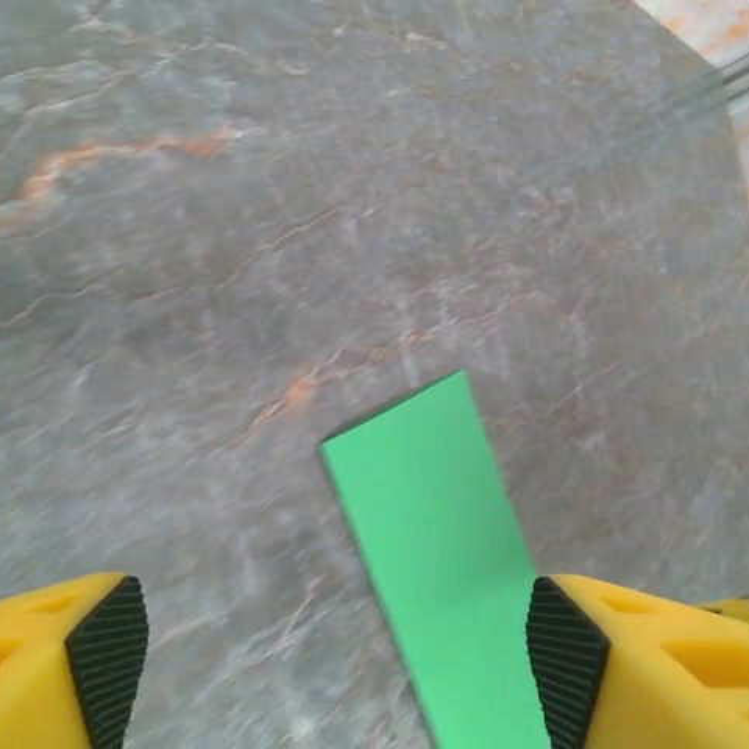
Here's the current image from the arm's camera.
Query: What direction, left or right, puts the gripper in line with the paper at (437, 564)?
Result: Right
Query: Suppose you drive the end effector forward by 0.09 m. Would you still come up short of the paper? Answer yes or no.
Result: Yes
